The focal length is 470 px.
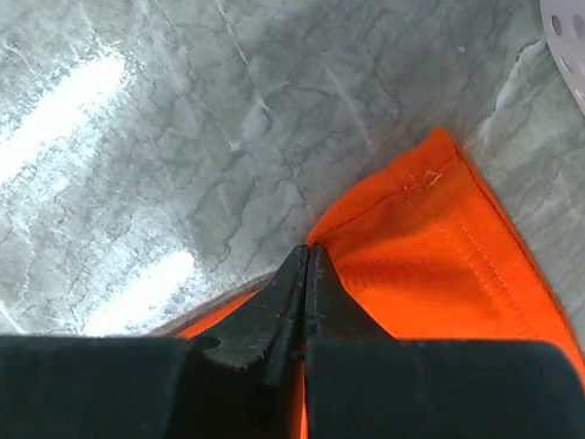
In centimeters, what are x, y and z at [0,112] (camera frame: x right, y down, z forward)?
(-7.7, -2.8, 12.6)

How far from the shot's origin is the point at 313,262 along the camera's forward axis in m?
0.130

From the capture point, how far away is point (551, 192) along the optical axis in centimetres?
15.5

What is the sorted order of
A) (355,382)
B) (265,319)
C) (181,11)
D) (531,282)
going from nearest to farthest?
(355,382) < (265,319) < (181,11) < (531,282)

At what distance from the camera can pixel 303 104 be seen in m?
0.133

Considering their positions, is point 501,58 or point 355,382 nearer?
point 355,382

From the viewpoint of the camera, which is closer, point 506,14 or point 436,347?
point 436,347

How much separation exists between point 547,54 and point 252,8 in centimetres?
9.0

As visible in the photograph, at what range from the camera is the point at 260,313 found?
9.3cm

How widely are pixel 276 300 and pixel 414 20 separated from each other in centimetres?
8.6

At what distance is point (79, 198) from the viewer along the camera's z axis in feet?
0.453

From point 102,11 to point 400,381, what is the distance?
121 millimetres

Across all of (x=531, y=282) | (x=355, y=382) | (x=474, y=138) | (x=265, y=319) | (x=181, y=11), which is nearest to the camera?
(x=355, y=382)

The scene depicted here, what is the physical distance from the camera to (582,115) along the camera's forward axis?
0.144 metres

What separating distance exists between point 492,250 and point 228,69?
0.108 meters

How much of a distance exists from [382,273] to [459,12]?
0.085 metres

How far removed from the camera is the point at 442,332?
0.172 m

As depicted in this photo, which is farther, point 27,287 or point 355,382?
point 27,287

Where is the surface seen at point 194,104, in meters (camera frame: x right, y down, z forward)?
(-0.027, -0.032, 0.130)

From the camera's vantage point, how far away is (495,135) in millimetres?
143

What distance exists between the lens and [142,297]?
6.08 inches

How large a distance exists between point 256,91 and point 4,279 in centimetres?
9.5

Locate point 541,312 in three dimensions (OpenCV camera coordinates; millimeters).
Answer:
(97, 36, 174)
